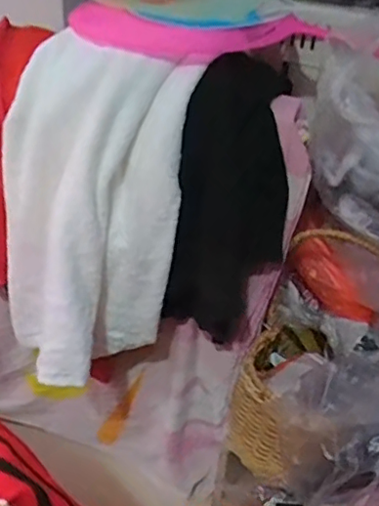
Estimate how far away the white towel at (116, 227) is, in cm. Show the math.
Endpoints: (112, 48), (54, 386)
True size ≈ 39.8 cm
Apparent size = sqrt((112 - 54)^2 + (386 - 48)^2) = 343 px
Focal length ≈ 580 px
Distance = focal length * true size / apparent size = 580 * 39.8 / 343 = 67.3 cm
